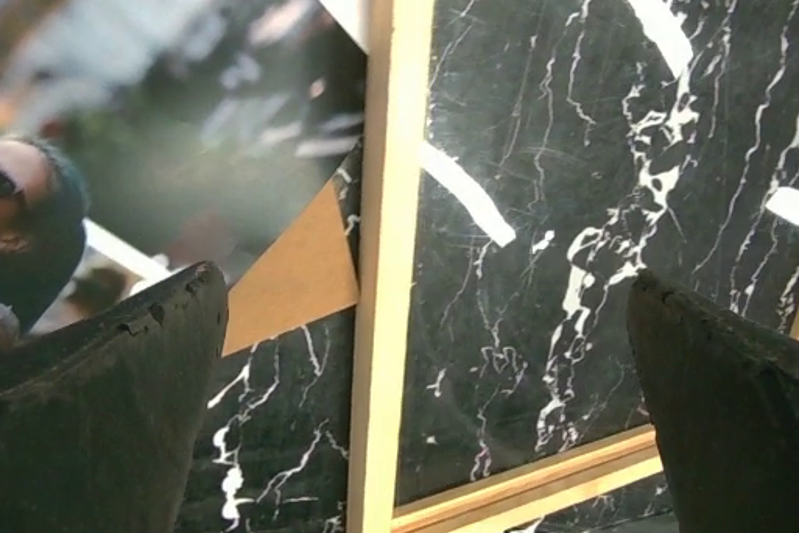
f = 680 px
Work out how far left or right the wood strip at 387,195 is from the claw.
left 16 mm
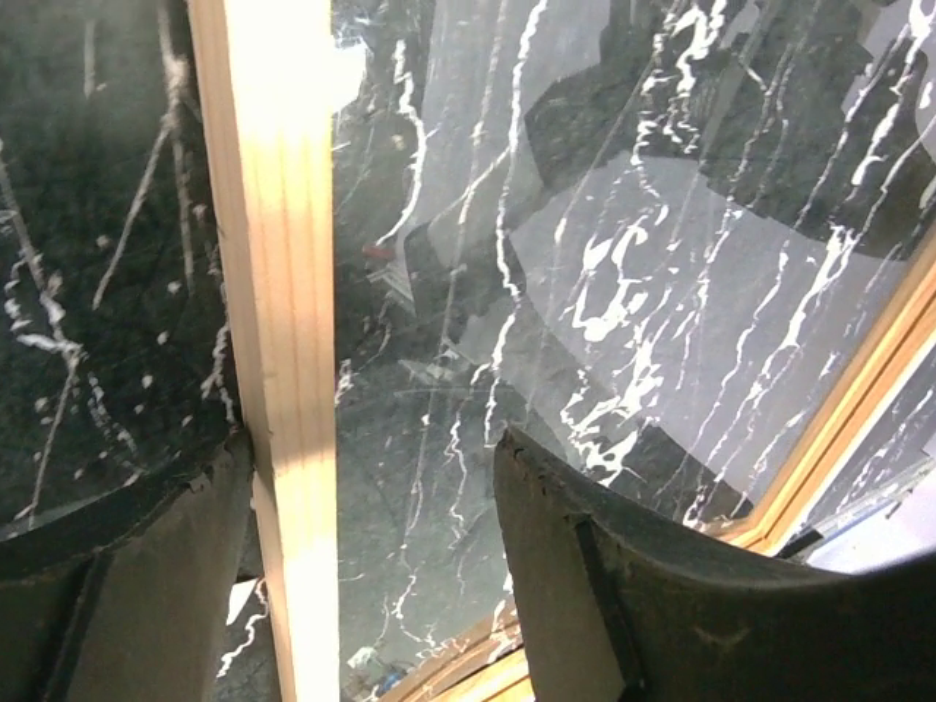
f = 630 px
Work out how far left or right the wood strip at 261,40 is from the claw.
left 15 mm
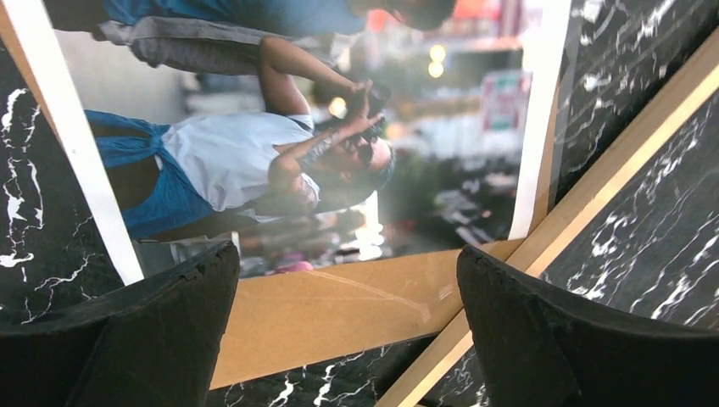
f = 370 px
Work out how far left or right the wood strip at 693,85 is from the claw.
right 230 mm
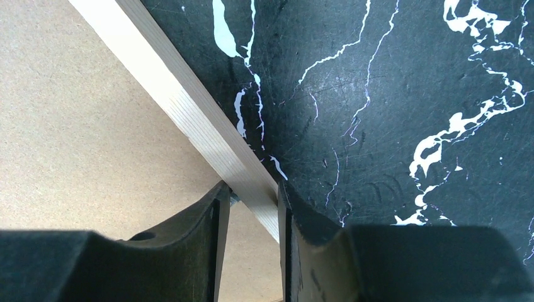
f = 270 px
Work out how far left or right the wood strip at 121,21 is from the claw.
left 47 mm
